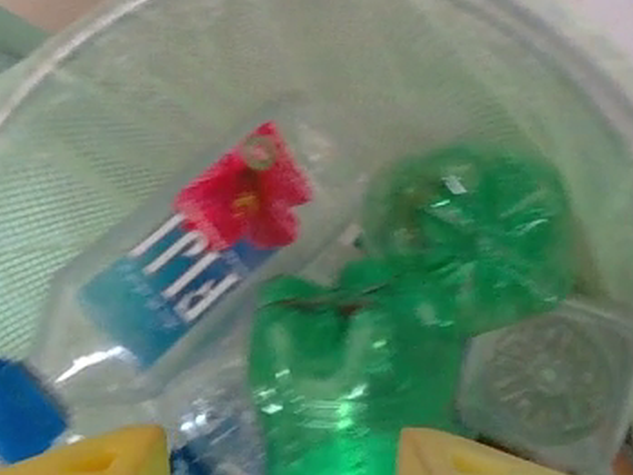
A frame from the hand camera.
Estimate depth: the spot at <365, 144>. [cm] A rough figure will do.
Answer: 29 centimetres
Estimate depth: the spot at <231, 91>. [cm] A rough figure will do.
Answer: 25 centimetres
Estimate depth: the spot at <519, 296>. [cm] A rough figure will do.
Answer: 21 centimetres
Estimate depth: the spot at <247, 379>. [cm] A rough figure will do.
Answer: 20 centimetres
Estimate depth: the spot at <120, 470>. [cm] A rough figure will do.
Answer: 8 centimetres
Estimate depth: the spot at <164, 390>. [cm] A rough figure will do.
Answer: 26 centimetres
